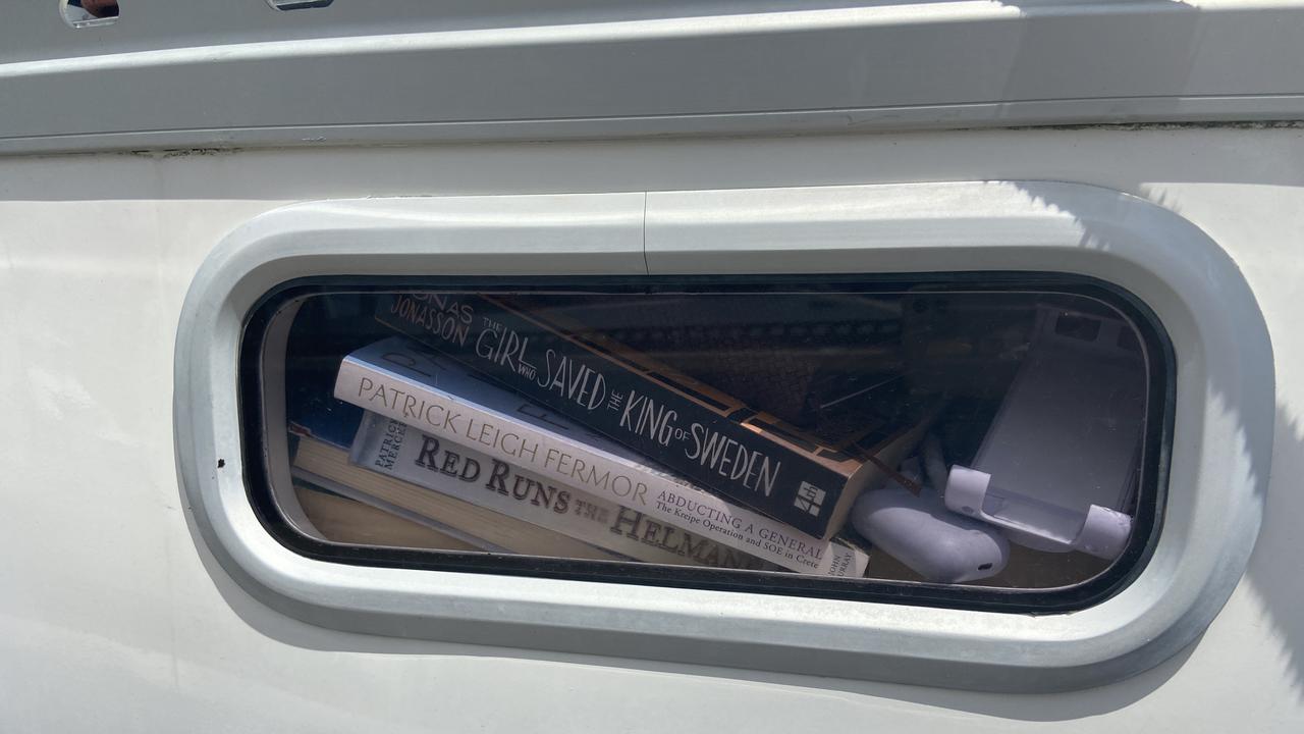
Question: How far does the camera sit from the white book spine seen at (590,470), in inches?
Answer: 15.1 inches

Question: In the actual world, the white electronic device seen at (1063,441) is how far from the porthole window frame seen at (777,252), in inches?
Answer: 4.7 inches

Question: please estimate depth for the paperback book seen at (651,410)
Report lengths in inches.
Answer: 14.9 inches

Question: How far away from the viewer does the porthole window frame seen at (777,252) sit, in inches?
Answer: 13.0 inches

